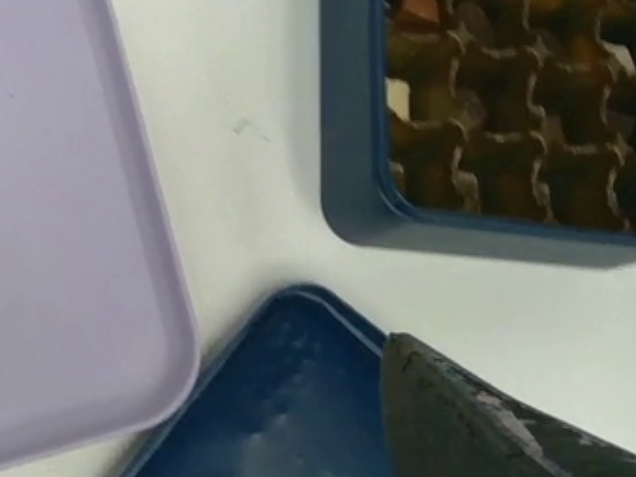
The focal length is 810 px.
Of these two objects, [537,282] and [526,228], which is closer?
[526,228]

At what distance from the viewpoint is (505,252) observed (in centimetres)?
41.5

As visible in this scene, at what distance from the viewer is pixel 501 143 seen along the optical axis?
1.301 feet

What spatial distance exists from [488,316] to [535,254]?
0.04m

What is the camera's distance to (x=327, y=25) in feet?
1.34

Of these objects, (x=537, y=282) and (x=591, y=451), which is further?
(x=537, y=282)

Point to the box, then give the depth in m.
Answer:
(355, 79), 0.373 m

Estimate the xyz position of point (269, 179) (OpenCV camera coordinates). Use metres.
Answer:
(-0.024, -0.028, 0.387)

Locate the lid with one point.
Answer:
(220, 474)

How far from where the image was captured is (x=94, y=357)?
0.33 m

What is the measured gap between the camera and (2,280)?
32.3 cm

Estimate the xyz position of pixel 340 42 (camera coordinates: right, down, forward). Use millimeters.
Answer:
(9, -92, 391)

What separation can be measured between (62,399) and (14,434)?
2.4 centimetres

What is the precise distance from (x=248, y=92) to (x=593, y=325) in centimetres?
21.7

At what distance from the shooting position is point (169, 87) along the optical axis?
37.6 centimetres

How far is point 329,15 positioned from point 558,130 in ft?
0.43

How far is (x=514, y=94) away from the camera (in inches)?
16.24

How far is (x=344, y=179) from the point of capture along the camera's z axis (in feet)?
1.23

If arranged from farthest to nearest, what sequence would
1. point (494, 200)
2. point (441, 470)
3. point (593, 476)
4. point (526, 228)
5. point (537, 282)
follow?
point (537, 282) > point (494, 200) > point (526, 228) > point (441, 470) > point (593, 476)
